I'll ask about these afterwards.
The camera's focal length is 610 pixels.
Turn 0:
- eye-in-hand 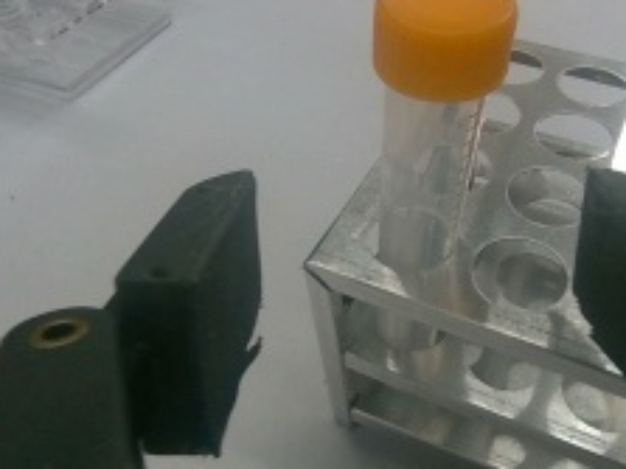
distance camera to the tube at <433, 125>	9 cm
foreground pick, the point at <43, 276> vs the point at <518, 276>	the point at <518, 276>
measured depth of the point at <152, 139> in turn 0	28 cm
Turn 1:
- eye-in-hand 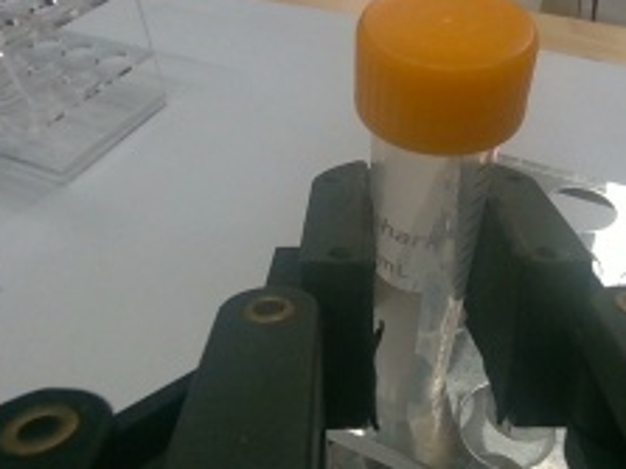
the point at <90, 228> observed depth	28 cm
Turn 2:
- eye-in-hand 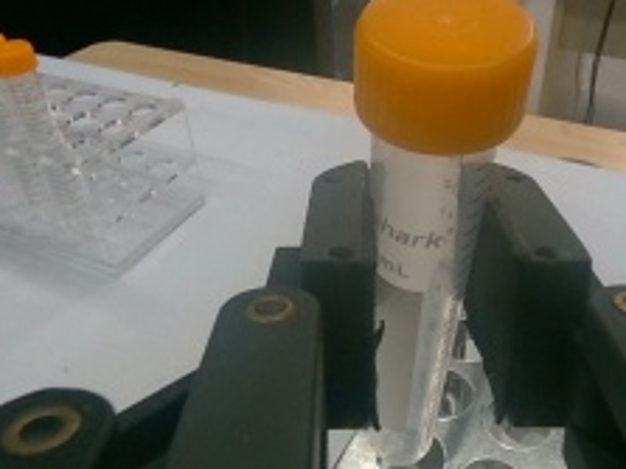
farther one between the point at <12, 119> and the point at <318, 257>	the point at <12, 119>
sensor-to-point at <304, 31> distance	158 cm
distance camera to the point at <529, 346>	8 cm
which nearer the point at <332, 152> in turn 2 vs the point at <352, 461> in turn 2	the point at <352, 461> in turn 2
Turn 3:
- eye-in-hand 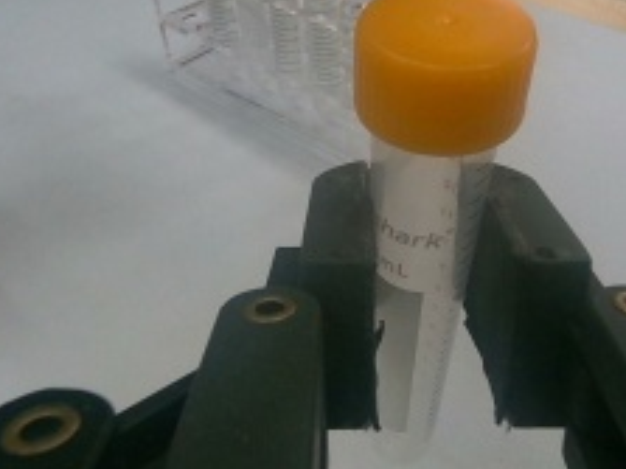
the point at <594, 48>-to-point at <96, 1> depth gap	8 cm
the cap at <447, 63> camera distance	5 cm
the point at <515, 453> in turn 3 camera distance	19 cm
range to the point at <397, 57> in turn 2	5 cm
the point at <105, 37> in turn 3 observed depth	40 cm
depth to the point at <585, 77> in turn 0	16 cm
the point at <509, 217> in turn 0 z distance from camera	13 cm
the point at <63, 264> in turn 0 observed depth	23 cm
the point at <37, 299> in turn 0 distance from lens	22 cm
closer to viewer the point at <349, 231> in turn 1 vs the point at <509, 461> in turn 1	the point at <349, 231> in turn 1
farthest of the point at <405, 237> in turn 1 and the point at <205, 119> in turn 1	the point at <205, 119> in turn 1
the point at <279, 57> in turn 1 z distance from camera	39 cm
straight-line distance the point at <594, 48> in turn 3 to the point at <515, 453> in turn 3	28 cm
